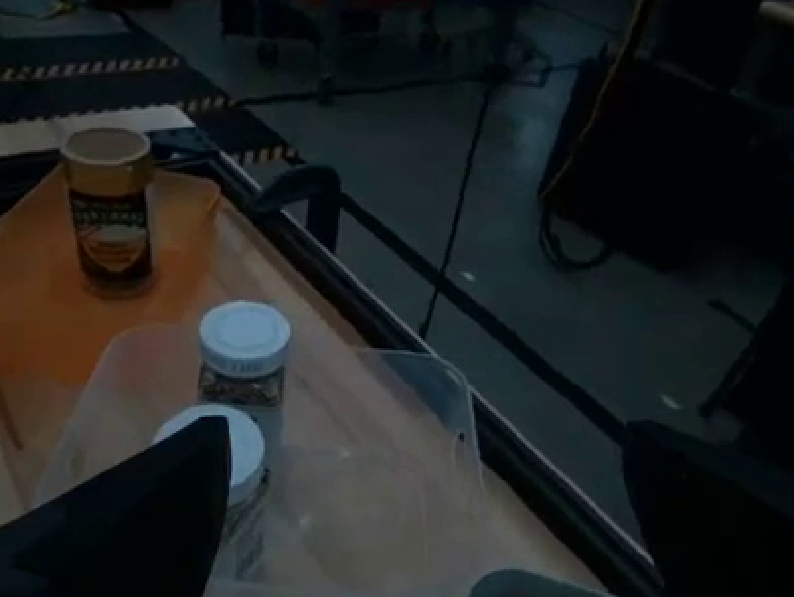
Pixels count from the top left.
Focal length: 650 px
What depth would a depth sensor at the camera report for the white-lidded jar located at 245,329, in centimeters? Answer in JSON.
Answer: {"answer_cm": 31.8}
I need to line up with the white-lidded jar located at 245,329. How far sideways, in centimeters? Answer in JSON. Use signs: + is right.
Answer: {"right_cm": -7.5}
